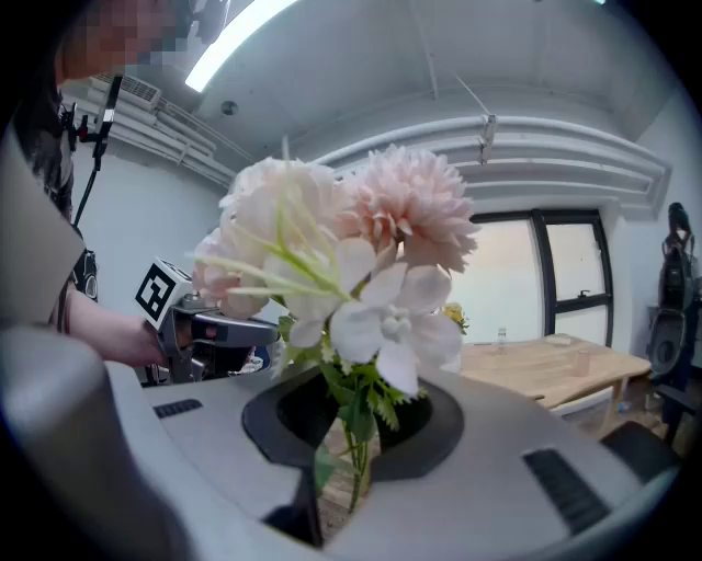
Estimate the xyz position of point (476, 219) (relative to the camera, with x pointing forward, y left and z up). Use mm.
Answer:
(1247, -1114, 528)

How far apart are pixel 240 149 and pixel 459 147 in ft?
8.77

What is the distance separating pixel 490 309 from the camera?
3.898 feet

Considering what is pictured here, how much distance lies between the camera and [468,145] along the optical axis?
2.473ft

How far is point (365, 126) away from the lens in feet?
4.48

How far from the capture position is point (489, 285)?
1.21 meters

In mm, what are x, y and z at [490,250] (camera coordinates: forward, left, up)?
(1227, -1237, 249)

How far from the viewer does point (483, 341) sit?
3.903ft

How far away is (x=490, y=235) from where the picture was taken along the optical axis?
1.23 metres

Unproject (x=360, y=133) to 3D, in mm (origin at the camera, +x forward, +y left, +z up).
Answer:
(1382, -73, 1495)

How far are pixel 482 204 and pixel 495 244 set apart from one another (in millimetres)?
414

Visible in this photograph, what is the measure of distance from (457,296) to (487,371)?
0.87m

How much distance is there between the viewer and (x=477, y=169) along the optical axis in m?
0.96

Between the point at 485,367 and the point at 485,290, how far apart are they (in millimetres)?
863

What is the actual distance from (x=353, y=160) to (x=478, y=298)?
1.49 meters

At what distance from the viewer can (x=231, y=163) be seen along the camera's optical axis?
1.75 m

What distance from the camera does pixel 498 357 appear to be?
678 millimetres
